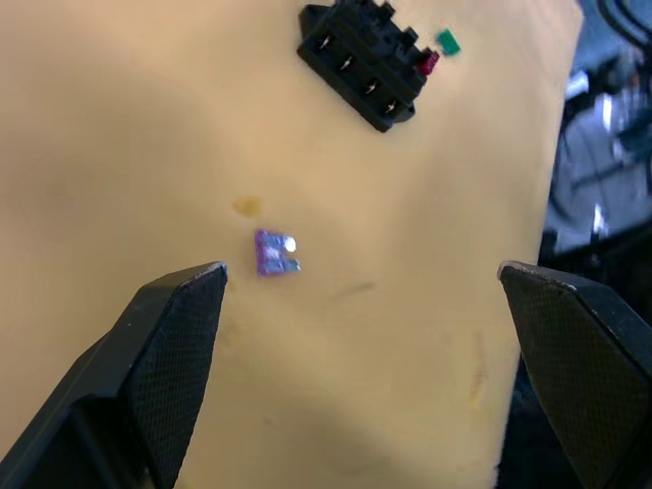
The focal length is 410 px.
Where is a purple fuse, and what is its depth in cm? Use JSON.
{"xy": [276, 253], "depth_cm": 15.9}
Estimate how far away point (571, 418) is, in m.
0.07
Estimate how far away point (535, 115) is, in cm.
34.5
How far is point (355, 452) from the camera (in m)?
0.15
